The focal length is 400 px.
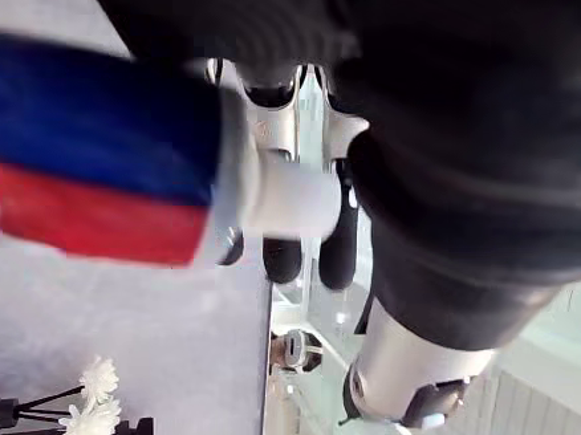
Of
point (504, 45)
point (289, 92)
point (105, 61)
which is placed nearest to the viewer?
point (504, 45)

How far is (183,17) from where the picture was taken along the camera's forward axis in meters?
0.07

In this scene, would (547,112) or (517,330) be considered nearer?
(547,112)

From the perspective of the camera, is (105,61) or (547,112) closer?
(547,112)

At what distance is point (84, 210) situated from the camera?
0.235ft

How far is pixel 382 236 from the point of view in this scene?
71 mm

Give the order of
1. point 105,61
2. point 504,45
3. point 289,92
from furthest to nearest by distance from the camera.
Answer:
1. point 289,92
2. point 105,61
3. point 504,45

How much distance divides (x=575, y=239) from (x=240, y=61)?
64 millimetres

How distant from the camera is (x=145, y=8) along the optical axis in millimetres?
65

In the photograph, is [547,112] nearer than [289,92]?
Yes

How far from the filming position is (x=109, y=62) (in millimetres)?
67

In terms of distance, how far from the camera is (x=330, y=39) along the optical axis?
0.212ft

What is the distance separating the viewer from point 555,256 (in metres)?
0.06

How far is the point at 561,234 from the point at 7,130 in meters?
0.08

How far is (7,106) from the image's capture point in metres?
0.06

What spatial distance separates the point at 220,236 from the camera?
79mm

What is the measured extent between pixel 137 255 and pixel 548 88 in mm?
72

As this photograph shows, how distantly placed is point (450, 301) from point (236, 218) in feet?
0.14

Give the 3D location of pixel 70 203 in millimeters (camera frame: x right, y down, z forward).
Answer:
(-36, -2, 71)

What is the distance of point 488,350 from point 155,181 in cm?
7.4

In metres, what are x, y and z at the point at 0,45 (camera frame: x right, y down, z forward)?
(-0.040, -0.024, 0.062)

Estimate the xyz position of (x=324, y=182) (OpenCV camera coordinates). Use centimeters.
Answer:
(0.9, -0.8, 9.9)

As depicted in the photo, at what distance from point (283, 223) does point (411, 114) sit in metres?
0.05
